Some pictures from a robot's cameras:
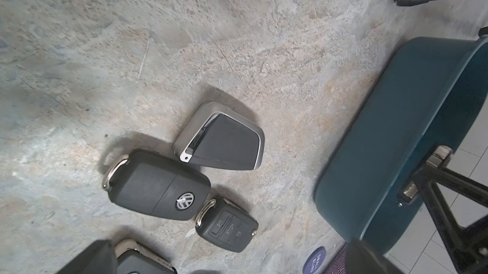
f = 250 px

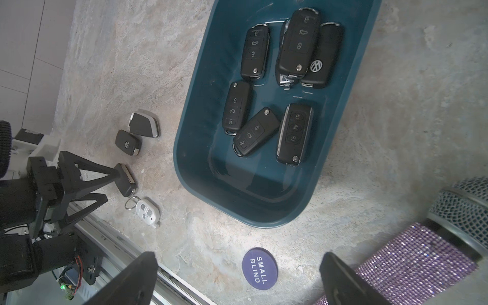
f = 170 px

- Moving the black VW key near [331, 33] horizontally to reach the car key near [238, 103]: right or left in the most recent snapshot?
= left
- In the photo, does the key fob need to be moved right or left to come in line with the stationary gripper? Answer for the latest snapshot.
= left
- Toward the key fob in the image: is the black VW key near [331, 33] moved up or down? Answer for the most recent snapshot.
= down
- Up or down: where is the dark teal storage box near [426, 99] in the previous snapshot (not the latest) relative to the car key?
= up
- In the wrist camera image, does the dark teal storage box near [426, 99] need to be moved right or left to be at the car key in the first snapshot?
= left
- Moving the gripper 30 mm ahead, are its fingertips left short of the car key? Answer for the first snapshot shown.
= yes
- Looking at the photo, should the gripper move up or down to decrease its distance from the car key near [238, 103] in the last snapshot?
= up
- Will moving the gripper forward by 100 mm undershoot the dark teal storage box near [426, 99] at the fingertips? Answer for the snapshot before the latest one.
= yes
